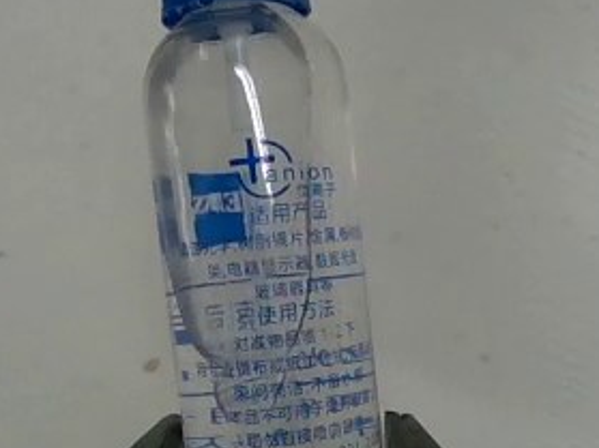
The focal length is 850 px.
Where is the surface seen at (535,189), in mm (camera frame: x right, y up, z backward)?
(67, 9, -241)

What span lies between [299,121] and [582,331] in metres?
0.14

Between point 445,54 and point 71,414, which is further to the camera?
point 71,414

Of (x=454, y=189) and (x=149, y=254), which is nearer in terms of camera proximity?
(x=454, y=189)

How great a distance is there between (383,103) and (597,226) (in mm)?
72

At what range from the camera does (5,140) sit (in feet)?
0.99

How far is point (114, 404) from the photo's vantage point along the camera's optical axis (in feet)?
0.90

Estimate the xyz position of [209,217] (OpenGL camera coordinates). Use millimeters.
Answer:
(-13, 1, -121)

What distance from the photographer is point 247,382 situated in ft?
0.39

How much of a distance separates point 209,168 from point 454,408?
5.70 inches

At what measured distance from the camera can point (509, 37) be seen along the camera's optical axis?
0.25 meters

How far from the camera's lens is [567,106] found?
0.792 feet

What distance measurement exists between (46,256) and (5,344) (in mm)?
34

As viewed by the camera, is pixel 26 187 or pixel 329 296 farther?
pixel 26 187

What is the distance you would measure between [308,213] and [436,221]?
133 mm

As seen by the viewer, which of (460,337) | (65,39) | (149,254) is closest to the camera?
(460,337)

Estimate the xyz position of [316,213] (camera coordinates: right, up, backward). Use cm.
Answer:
(0.2, 0.1, -12.3)

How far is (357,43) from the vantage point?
264mm

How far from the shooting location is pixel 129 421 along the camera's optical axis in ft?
0.89

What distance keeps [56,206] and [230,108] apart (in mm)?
184

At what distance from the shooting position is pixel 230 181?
12.1cm

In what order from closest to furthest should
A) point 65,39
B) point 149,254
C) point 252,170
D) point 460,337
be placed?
point 252,170 < point 460,337 < point 149,254 < point 65,39

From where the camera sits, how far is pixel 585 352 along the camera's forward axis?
0.757ft
